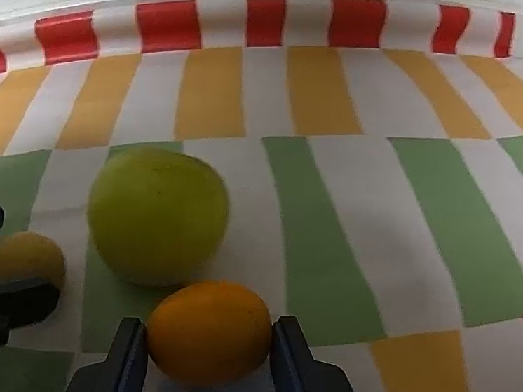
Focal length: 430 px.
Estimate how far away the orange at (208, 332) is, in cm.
12.1
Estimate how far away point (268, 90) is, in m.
0.252
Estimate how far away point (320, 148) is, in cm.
21.3
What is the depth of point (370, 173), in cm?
19.8
